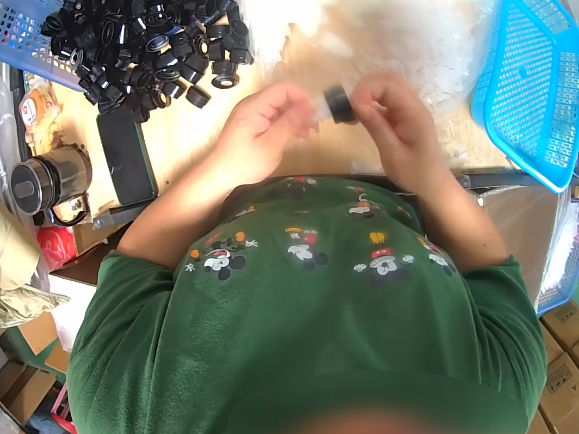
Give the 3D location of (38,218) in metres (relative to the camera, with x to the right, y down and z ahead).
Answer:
(-0.530, 0.006, 0.428)

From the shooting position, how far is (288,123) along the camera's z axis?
239 mm

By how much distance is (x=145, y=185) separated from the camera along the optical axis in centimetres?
39.8

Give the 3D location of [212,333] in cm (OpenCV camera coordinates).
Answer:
(-5.1, 8.0, 17.7)

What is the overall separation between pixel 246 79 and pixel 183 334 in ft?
1.085

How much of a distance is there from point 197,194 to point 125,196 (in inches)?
8.91

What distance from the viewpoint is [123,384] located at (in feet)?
0.460

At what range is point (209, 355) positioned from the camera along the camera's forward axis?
0.166 metres

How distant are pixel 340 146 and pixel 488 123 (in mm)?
224

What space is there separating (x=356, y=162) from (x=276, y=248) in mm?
228

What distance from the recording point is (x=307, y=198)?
323 millimetres

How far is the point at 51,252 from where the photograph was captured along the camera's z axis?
44.8cm

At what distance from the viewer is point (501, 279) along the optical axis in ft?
0.766

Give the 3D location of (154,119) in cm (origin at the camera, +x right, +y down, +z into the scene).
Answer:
(-20.0, -14.7, 37.4)

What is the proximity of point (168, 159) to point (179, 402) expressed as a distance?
1.129ft

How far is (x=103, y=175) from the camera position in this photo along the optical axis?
1.372ft

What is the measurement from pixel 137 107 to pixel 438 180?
400 mm

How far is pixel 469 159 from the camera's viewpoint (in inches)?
15.72
